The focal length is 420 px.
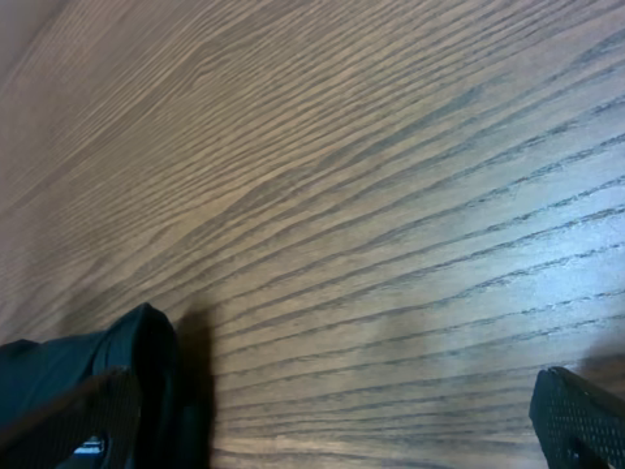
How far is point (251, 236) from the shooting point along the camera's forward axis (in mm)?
215

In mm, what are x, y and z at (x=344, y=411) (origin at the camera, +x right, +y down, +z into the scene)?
(13, 72, 172)

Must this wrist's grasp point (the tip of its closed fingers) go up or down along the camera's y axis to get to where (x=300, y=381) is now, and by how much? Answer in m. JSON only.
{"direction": "down", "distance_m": 0.030}

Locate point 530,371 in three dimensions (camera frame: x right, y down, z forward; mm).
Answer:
(70, 44, 131)

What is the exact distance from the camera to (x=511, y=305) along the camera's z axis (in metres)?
0.136

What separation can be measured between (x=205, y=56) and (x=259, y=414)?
0.668 ft

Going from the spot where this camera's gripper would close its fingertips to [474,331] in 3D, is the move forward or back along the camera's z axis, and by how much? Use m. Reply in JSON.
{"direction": "forward", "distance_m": 0.048}

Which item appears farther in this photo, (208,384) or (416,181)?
(208,384)

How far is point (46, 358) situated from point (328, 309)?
170mm

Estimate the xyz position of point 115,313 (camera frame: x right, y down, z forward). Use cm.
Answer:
(-13.1, 5.2, 28.8)

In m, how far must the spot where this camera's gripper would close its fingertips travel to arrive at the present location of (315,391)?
0.093

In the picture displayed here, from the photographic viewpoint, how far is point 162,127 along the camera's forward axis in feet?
0.906

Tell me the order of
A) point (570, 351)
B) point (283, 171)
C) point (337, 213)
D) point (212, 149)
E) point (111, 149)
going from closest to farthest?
point (570, 351)
point (337, 213)
point (283, 171)
point (212, 149)
point (111, 149)

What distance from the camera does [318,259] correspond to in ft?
0.615

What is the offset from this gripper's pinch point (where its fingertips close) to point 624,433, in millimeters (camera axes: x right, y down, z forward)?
(44, -3, -32)

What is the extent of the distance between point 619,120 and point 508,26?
52 millimetres

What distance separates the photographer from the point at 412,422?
0.503 feet

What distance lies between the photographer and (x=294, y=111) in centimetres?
20.6

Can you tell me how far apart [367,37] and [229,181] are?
0.332 ft

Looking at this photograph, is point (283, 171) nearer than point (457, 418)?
No

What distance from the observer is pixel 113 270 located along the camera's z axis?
0.294 metres

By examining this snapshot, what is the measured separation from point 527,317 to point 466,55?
9.7 centimetres

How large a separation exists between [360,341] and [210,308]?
0.308 feet

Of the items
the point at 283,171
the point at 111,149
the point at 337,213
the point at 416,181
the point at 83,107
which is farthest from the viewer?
the point at 83,107

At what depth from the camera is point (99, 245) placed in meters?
0.310

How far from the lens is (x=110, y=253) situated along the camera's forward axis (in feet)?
0.984

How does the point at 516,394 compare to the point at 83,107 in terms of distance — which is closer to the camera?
the point at 516,394
